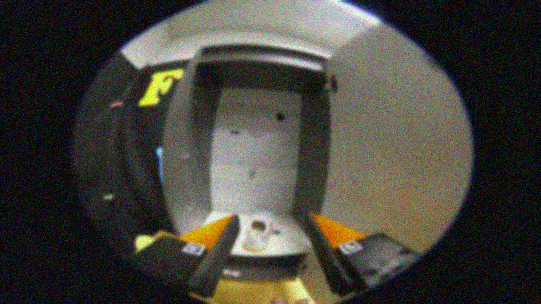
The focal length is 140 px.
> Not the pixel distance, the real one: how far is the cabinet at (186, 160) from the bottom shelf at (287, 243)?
36.9 cm
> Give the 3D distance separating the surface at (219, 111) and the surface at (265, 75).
24.1 cm
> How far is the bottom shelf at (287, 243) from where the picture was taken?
32.2 cm
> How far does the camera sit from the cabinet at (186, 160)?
28.3 cm
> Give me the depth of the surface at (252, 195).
51.7 cm
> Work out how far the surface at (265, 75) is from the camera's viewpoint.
35.7 cm
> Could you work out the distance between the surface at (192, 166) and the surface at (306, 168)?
34.5 cm
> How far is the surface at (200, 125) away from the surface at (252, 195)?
34.5 cm
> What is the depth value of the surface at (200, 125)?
35.1 cm
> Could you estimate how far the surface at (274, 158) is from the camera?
52.7 cm
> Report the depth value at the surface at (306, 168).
44.5 cm
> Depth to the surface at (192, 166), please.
32.2 cm
